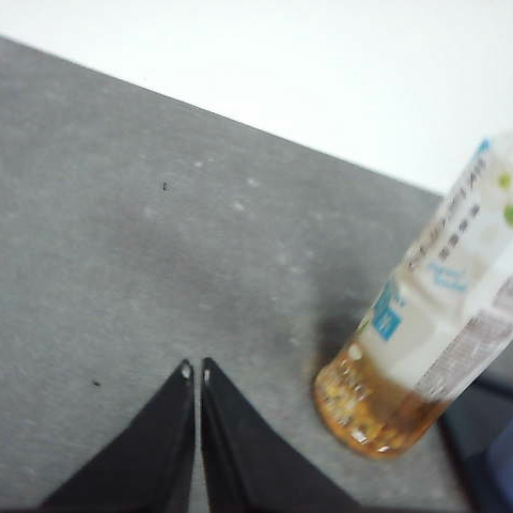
Left/right offset of the bottle near <452, 305> with respect to the end effector, in cm?
11.6 cm to the right

How far to go forward till I'm level with the bottle near <452, 305>, in cm?
9.8 cm

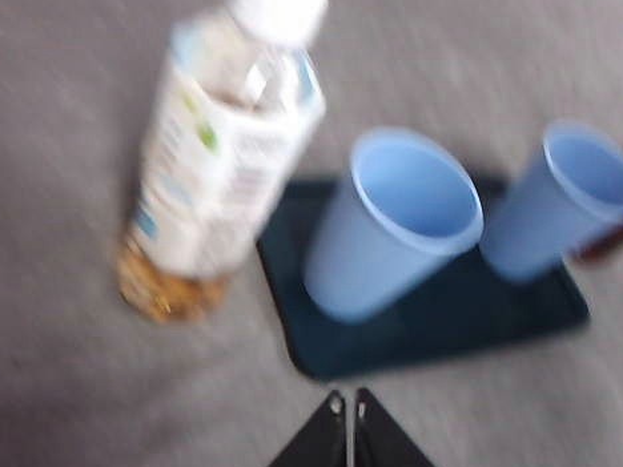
Left/right offset of the label near <217, 161> with respect to the end effector, in cm?
5.6 cm to the left

How far to go forward till I'm level with the label near <217, 161>, in cm?
14.1 cm

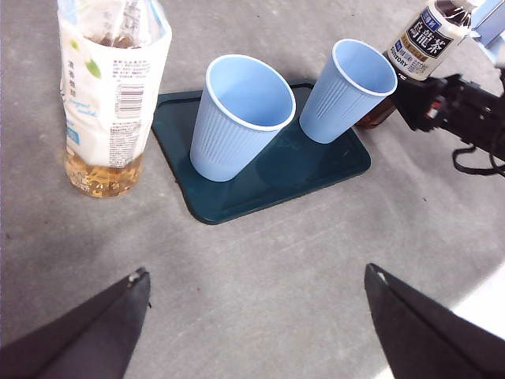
Left/right offset of the bottle near <114, 39> with respect to the end effector, in cm?
8.0 cm to the left

How far to go forward till I'm level with the label near <109, 83>, in cm?
11.6 cm

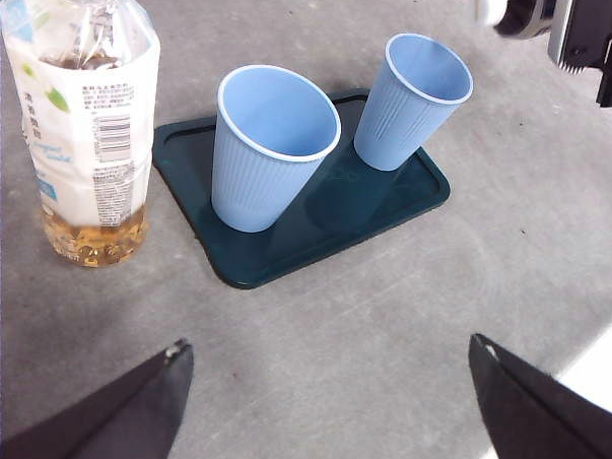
Left/right offset of the bottle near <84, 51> with respect to the end effector, in cm?
10.3 cm to the left

How far to go forward till I'm level with the bottle, in cm?
10.1 cm

